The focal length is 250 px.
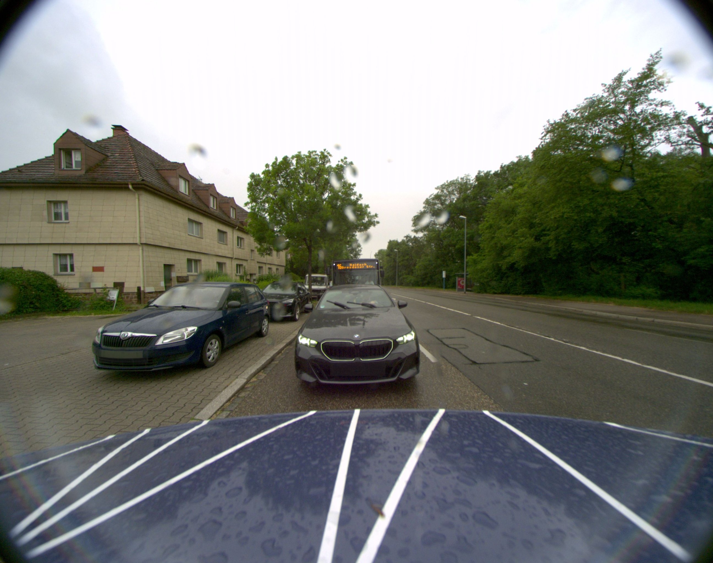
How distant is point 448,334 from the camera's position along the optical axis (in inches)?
294

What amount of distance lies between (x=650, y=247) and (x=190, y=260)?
28530 millimetres

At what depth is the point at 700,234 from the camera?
1241 centimetres

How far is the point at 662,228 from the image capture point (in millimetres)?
13430

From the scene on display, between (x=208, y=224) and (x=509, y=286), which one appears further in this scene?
(x=509, y=286)

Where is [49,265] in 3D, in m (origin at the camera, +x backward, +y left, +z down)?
(-12.77, 15.75, -0.93)

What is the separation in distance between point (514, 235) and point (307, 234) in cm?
2056

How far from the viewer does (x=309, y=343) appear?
3.61m

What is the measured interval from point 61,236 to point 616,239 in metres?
30.6

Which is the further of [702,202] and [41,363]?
[702,202]

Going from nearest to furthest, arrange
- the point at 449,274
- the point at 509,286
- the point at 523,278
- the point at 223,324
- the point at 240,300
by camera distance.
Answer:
the point at 223,324 < the point at 240,300 < the point at 523,278 < the point at 509,286 < the point at 449,274

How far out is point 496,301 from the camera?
20.0 m

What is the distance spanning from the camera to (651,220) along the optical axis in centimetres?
1375

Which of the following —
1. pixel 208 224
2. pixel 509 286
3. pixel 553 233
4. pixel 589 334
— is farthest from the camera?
pixel 509 286

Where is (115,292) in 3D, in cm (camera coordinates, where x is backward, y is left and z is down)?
(-1284, 1243, 40)

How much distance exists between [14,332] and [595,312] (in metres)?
23.6

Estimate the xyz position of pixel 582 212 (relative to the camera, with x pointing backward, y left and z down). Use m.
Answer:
(-14.18, -12.69, -4.06)

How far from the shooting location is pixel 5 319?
378 inches

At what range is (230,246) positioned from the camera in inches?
870

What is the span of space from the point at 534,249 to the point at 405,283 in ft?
176

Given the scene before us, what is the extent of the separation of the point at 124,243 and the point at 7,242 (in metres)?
5.69

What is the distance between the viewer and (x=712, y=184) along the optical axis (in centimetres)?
1111

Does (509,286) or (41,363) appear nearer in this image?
(41,363)
